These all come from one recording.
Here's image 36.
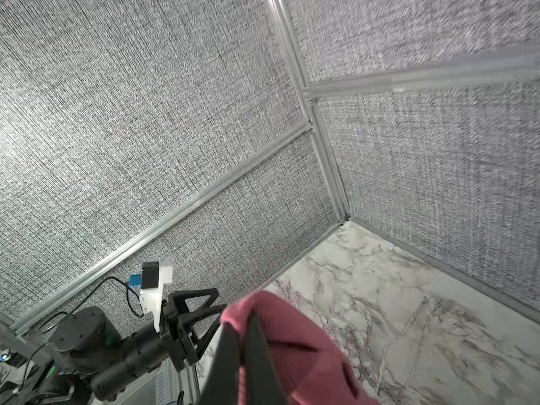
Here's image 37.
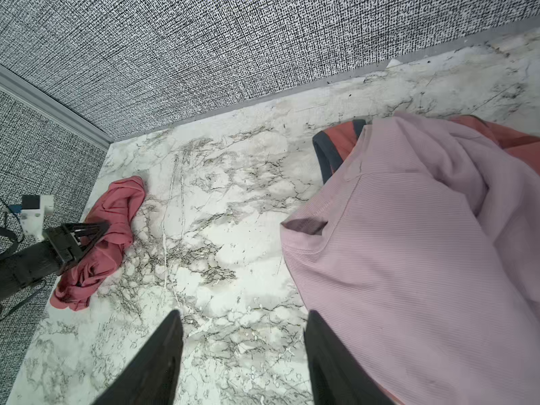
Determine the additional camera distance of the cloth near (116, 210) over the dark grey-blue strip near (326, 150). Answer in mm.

128 mm

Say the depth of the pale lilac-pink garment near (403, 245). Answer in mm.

207 mm

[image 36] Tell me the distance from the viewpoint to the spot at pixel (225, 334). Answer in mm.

79 mm

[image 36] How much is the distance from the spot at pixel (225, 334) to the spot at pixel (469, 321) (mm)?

662 mm

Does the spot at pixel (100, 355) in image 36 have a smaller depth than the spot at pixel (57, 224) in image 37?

yes

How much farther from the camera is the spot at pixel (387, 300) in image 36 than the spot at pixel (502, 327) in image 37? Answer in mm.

463 mm

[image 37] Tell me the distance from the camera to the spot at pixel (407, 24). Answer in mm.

348 mm

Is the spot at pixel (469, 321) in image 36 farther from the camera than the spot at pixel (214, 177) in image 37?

yes

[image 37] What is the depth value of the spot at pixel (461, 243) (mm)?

184 mm

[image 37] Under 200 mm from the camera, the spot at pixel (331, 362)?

yes

